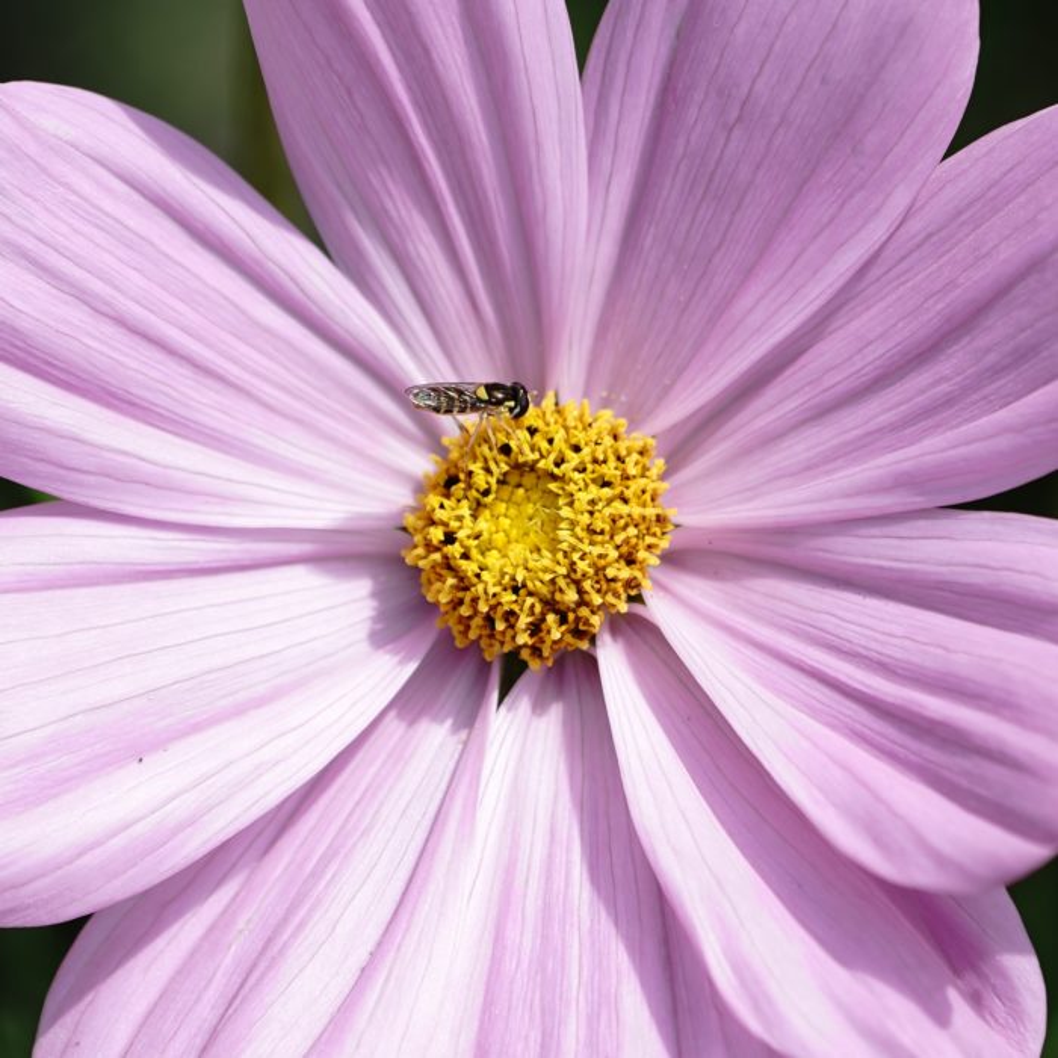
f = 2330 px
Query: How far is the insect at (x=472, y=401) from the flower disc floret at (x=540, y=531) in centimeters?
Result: 0.8 centimeters.
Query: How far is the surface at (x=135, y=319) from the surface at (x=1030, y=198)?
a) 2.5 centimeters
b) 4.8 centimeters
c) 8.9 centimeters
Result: b)
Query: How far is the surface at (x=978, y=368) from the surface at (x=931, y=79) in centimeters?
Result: 1.5 centimeters.
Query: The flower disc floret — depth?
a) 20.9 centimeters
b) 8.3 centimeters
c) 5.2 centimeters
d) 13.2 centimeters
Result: d)
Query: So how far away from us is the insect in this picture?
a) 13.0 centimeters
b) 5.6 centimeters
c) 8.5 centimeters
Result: a)
